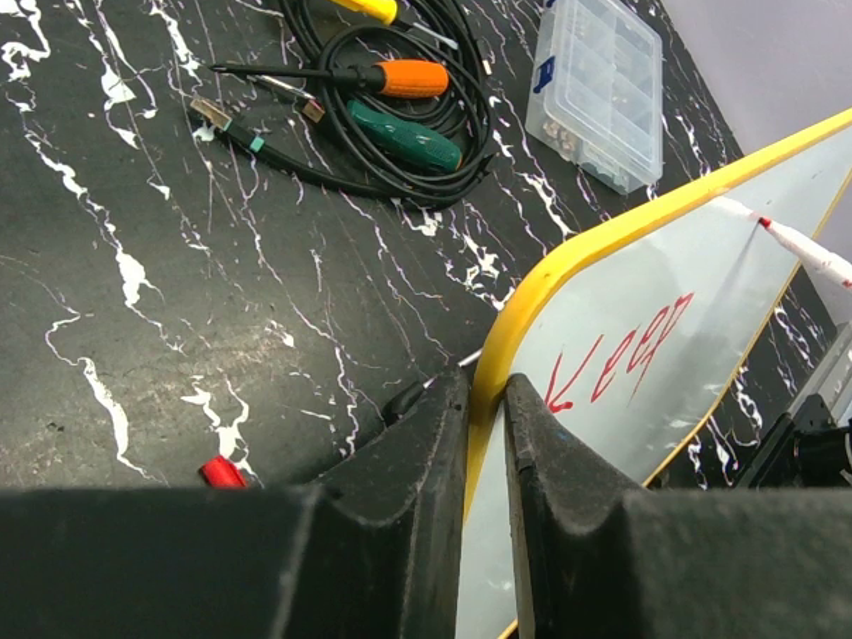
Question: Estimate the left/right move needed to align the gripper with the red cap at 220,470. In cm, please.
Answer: 13.0 centimetres left

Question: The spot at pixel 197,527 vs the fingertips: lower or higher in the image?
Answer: lower

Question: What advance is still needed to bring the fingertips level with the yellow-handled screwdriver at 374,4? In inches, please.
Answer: 14.2 inches

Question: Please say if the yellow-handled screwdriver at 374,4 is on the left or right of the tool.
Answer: left

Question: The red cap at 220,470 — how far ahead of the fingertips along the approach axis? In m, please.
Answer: 0.045 metres

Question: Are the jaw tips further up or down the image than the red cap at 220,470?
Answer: up

